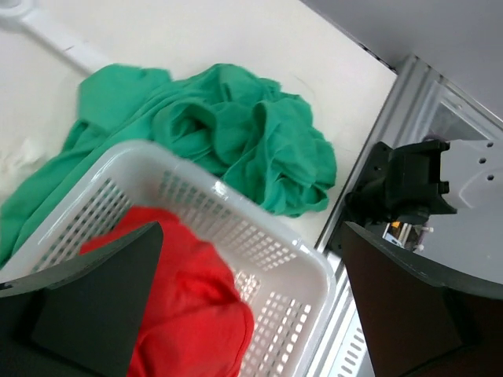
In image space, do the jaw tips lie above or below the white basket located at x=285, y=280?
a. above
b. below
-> a.
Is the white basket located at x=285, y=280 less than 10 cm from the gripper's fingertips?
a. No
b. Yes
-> a.
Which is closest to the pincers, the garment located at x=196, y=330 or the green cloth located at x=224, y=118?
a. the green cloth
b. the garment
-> b.
